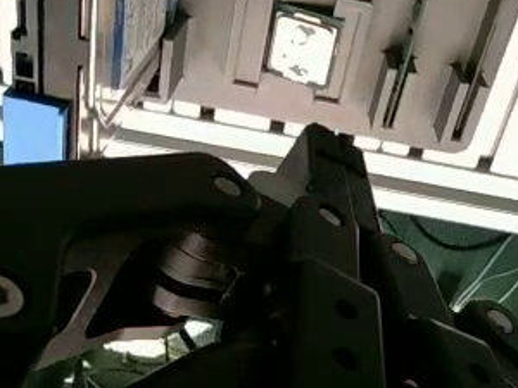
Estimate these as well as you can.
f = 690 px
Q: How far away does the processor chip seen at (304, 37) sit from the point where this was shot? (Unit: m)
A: Approximately 0.340 m.
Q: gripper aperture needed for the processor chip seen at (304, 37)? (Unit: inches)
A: roughly 1.3 in
